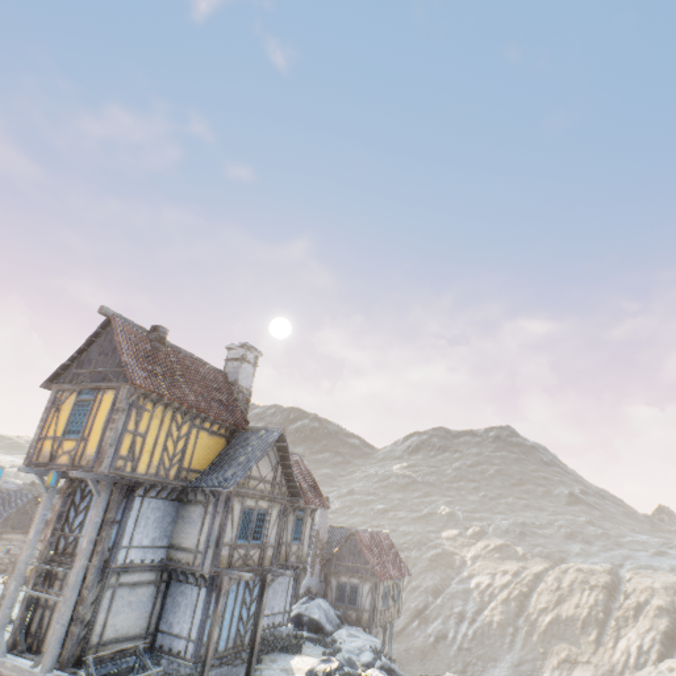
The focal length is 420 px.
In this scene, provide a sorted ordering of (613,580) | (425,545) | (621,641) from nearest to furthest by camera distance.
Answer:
1. (621,641)
2. (613,580)
3. (425,545)

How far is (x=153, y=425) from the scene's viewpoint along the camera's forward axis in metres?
16.1

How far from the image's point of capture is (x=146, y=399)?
620 inches

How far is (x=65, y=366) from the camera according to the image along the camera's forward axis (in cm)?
1730

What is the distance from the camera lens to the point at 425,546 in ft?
225

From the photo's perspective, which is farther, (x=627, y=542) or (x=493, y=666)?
(x=627, y=542)

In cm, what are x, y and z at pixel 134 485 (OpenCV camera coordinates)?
(-741, 558, 1580)

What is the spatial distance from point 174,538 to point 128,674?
4470 millimetres

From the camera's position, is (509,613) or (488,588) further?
(488,588)

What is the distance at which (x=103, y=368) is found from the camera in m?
16.5

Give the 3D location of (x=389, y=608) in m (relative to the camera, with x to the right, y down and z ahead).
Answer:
(3.86, 19.93, 29.15)

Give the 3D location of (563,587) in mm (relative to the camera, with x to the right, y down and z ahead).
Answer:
(29851, 33209, 51055)

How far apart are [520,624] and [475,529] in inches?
1154

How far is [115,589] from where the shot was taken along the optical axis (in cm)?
1471

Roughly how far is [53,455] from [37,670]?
6.54 meters

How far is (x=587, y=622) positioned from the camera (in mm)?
43765

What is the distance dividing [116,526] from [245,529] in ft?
15.4

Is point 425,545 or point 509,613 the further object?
point 425,545

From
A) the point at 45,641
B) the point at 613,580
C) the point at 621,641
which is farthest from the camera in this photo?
the point at 613,580

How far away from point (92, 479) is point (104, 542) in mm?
2308

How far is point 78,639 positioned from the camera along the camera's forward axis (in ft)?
44.9

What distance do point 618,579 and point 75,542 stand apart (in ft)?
217

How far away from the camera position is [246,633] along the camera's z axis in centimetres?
1691
